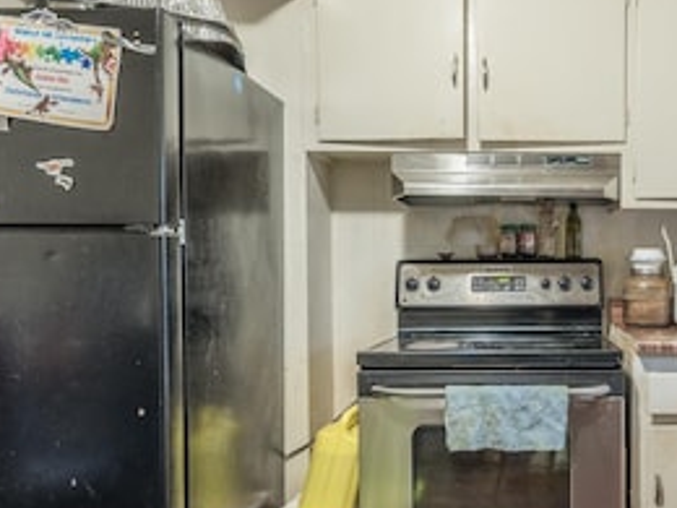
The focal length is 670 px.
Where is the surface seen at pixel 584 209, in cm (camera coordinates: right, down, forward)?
(92, -17, 233)

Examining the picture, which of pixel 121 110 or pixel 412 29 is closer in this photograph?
pixel 121 110

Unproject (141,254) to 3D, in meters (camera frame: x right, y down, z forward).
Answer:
(-0.39, 0.01, 1.62)

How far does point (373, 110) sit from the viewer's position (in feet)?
7.47

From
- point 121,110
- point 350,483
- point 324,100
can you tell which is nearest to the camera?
point 121,110

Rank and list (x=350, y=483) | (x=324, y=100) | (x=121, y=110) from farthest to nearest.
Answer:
(x=324, y=100) → (x=350, y=483) → (x=121, y=110)

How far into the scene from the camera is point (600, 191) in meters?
1.99

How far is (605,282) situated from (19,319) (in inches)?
69.0

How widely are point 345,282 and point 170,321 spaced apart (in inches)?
41.5

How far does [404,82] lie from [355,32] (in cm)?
23

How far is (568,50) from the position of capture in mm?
2105

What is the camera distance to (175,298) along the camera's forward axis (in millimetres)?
1623

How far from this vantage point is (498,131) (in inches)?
85.1

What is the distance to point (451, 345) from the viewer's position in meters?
2.01

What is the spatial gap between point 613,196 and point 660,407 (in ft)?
2.37

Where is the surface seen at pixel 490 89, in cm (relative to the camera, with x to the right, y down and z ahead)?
(52, -54, 217)

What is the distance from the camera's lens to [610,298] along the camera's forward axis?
229 centimetres

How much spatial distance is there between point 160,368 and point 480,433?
2.57 ft

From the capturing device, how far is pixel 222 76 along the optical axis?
1855 mm

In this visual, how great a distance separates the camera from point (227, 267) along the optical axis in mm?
1891

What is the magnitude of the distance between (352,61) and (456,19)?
14.5 inches

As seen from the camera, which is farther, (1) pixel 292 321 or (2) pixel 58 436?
(1) pixel 292 321

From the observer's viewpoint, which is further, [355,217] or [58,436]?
[355,217]
